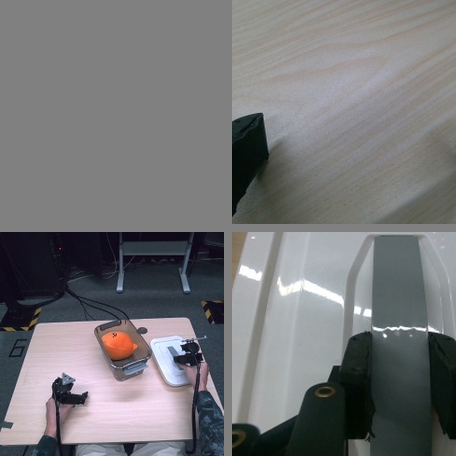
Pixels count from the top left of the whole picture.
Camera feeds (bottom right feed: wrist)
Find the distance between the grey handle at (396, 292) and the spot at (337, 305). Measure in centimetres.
Around 4.3 centimetres, point to point.

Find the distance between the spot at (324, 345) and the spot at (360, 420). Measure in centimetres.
Around 6.9 centimetres, point to point.

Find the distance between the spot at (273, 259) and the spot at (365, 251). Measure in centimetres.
Around 6.7 centimetres, point to point.

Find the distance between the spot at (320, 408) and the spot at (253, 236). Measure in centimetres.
Around 16.7 centimetres, point to point.

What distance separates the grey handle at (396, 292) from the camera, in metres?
Estimated at 0.119 metres.

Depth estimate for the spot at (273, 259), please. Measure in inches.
The depth is 7.1 inches.

